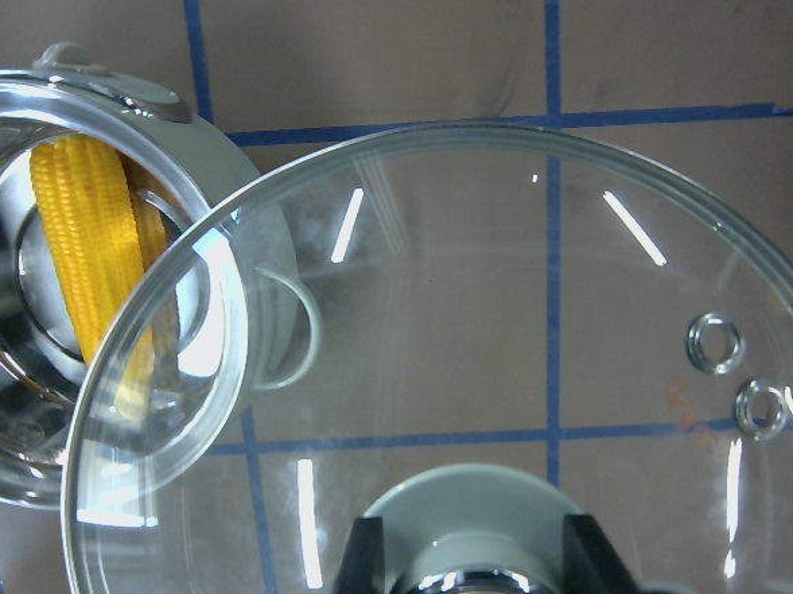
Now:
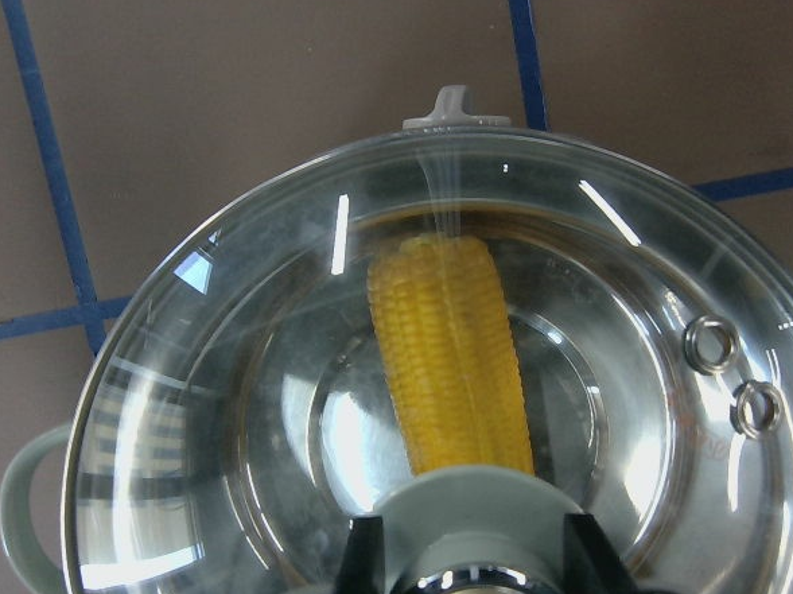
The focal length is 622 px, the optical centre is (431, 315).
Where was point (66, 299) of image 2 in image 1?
out of view
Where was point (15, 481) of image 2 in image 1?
out of view
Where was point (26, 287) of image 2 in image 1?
out of view
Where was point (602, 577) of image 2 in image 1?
on the gripper
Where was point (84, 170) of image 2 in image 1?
out of view
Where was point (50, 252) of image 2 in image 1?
out of view
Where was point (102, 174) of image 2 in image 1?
out of view
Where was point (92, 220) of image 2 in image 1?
out of view
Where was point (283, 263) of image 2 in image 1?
out of view
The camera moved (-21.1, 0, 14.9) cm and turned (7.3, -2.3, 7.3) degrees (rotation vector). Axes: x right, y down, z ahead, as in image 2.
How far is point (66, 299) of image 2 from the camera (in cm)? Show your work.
In image 1: out of view, so can't triangulate
Depth by eye ~ 31.8 cm
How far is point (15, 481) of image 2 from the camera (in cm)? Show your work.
In image 1: out of view, so can't triangulate
Depth by eye ~ 20.8 cm
